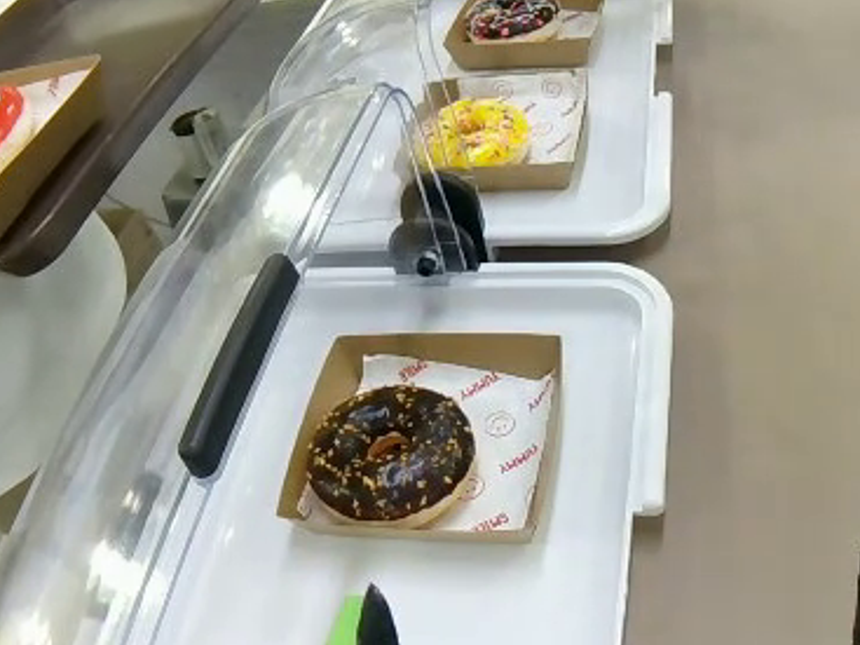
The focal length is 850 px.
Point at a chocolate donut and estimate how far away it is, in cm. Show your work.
Position in the image: (392, 453)
Opposite edges: (311, 447), (472, 462)
Apparent size = √((472 - 311)² + (462 - 447)²) = 162 px
Physical size ≈ 9.0 cm
Depth = focal length × physical size / apparent size = 850 × 9.0 / 162 = 47.2 cm
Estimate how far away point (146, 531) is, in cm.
28.2
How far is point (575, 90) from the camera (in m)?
0.703
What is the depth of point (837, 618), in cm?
39.2
